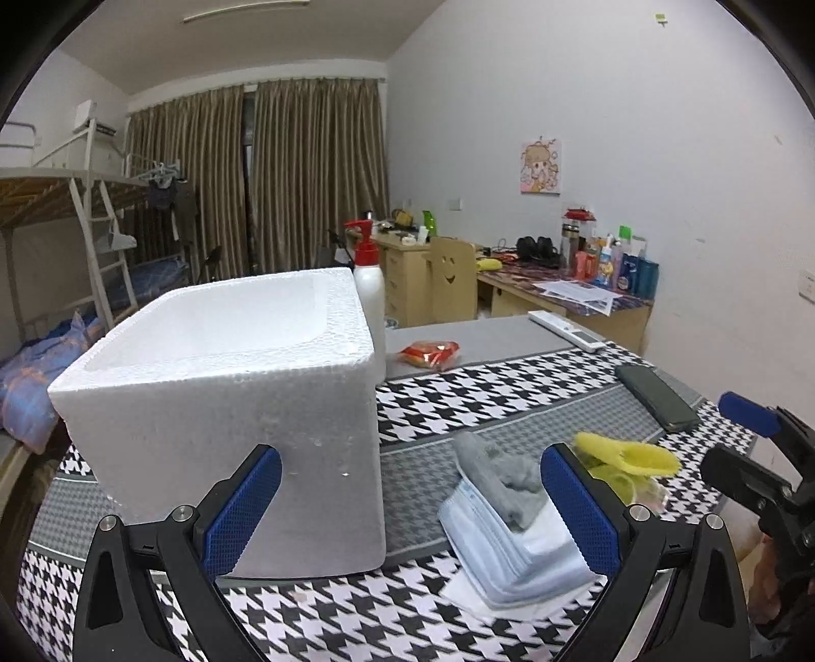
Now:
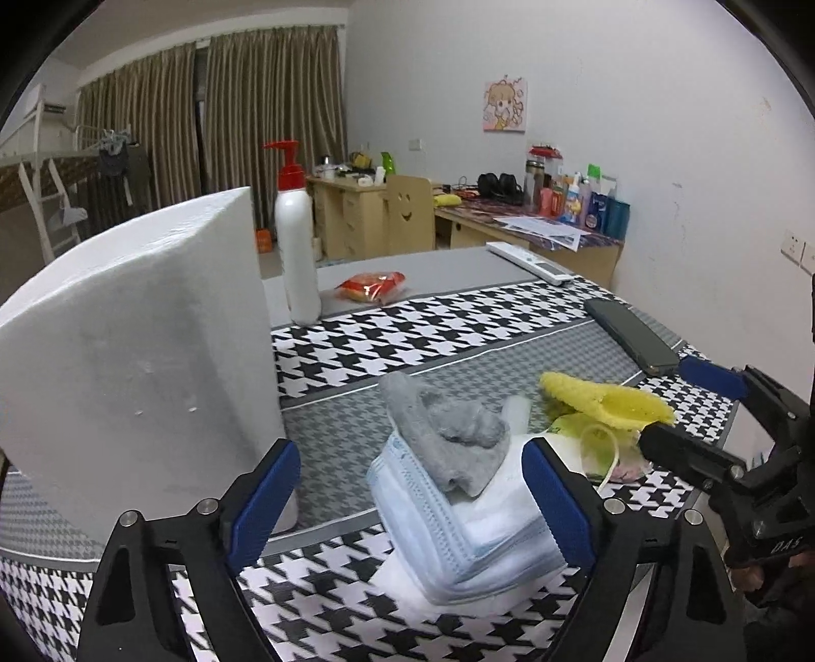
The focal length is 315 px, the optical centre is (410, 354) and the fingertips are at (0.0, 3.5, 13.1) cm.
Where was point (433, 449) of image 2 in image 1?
[498, 490]
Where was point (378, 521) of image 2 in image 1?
[447, 547]
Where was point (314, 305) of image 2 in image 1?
[382, 369]
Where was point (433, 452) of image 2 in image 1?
[498, 492]
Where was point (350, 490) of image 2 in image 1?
[422, 524]
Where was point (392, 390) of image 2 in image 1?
[464, 445]
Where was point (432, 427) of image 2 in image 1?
[495, 474]
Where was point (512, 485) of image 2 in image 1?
[552, 520]
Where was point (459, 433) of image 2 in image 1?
[513, 480]
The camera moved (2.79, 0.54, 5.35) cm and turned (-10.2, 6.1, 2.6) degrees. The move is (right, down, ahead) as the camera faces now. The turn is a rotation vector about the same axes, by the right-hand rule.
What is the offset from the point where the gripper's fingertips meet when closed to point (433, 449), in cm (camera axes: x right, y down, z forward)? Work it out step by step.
In image 1: (498, 490)
Lens distortion: too large to triangulate
Depth by eye: about 14.4 cm
Right of the camera: about 1.1 cm
Down from the camera: about 4.5 cm
Offset = (right, down, depth) - fingertips = (1.1, 4.5, 14.4) - (0.0, 3.5, 13.1) = (1.1, 1.0, 1.3) cm
Between the fingers? maybe
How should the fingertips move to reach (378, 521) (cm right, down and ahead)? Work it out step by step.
In image 1: (447, 547)
Lens distortion: too large to triangulate
Depth by eye: about 16.2 cm
Right of the camera: about -1.8 cm
Down from the camera: about 9.6 cm
Offset = (right, down, depth) - fingertips = (-1.8, 9.6, 16.2) - (0.0, 3.5, 13.1) = (-1.8, 6.1, 3.1) cm
Between the fingers? no
